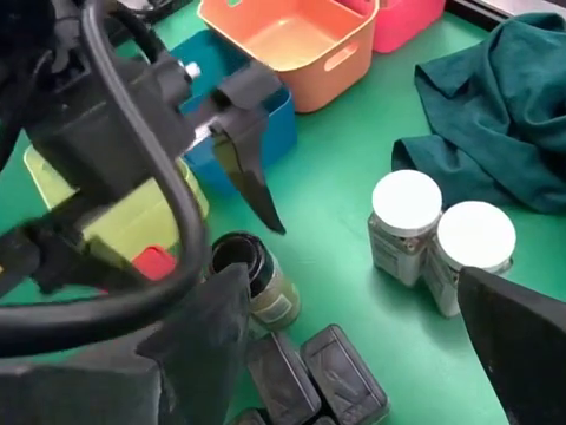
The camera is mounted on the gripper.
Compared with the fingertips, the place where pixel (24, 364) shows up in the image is lower.
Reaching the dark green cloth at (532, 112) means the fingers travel 17.3 cm to the right, 2.3 cm up and 24.1 cm forward.
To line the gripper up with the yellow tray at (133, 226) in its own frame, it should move 17.7 cm to the left and 7.4 cm down.
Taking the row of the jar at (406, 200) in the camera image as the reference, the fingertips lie below it.
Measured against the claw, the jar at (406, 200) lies right.
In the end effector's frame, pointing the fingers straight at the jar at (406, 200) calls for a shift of 4.7 cm to the right and 2.4 cm down.
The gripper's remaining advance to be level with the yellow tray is 22.1 cm.
